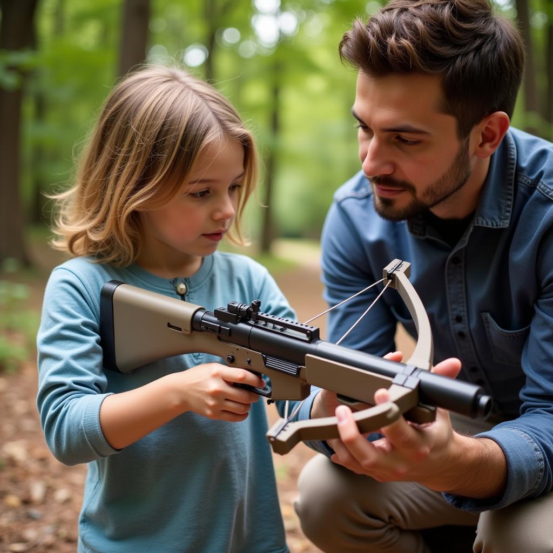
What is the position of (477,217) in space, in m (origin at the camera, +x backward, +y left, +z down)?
(-2.19, -0.75, -0.22)

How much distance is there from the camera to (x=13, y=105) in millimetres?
9102

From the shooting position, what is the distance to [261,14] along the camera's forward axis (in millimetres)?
12227

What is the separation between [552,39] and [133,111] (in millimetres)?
8814

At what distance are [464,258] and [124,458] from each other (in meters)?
1.43

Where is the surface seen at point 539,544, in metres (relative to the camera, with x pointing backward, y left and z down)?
(-1.75, -0.79, 0.80)

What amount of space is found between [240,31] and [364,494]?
11.8 m

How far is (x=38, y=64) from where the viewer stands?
25.6ft

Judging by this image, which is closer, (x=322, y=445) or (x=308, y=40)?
(x=322, y=445)

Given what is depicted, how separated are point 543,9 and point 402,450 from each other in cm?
634

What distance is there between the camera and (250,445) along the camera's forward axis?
210 centimetres

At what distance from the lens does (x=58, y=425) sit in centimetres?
170

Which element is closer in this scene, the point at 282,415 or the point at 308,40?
the point at 282,415

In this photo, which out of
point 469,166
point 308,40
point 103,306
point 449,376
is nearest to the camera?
point 449,376

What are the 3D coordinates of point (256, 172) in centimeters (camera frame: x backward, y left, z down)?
(-216, 7, -38)

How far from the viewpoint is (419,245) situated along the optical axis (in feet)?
7.72

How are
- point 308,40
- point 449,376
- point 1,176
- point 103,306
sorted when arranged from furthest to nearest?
point 308,40
point 1,176
point 103,306
point 449,376

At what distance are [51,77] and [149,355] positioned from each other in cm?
1001

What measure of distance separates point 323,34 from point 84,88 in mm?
6560

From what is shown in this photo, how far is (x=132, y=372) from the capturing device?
1.94m

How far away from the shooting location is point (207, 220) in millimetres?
1900

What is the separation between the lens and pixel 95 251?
201cm

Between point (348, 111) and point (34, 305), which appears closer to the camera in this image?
point (34, 305)
